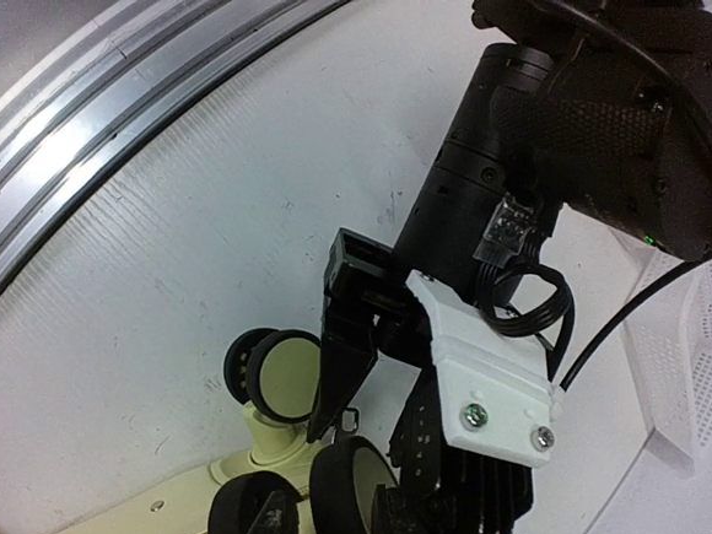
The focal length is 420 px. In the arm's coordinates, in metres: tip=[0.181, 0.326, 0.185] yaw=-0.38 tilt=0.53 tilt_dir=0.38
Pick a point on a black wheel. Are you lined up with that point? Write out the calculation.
Black wheel: at (355, 491)
Going straight down, the gripper lands at: (324, 493)
Offset right in the image ≈ 0.007 m
Offset up in the image ≈ 0.001 m
Image right, in the arm's axes = (cos(yaw), sin(yaw)) = (cos(-0.38), sin(-0.38)) = (0.929, -0.371)
Image up, in the arm's axes = (-sin(yaw), cos(yaw)) = (0.371, 0.929)
Move = offset right × image right + offset up × image up = 0.007 × (0.929, -0.371) + 0.001 × (0.371, 0.929) = (0.007, -0.002) m
New position = tip + move = (0.181, 0.326) + (0.007, -0.002) = (0.188, 0.324) m
Distance to move = √(0.007² + (-0.002)²) = 0.007 m
Lined up (within 0.02 m)? 0.007 < 0.02, so yes
